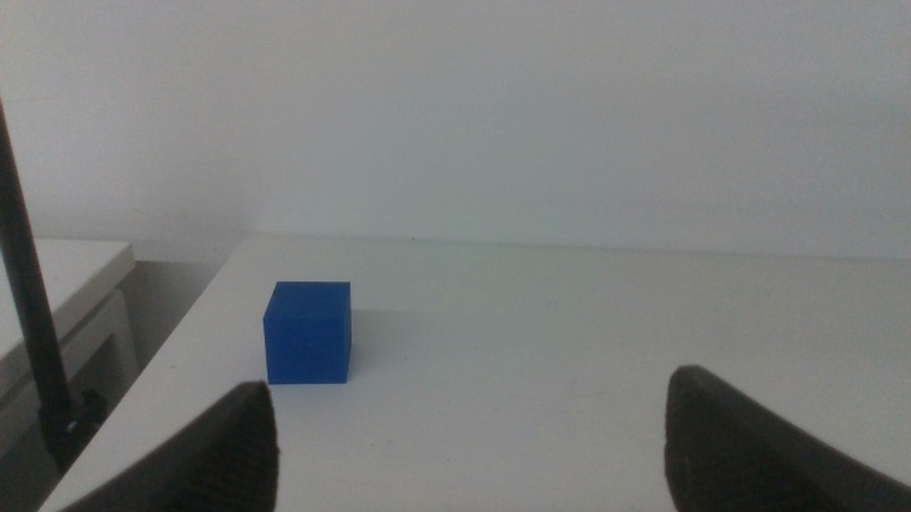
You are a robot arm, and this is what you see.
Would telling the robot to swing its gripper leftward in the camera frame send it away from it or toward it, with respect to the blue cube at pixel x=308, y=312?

toward it

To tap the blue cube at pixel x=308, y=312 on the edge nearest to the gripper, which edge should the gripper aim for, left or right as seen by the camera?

right

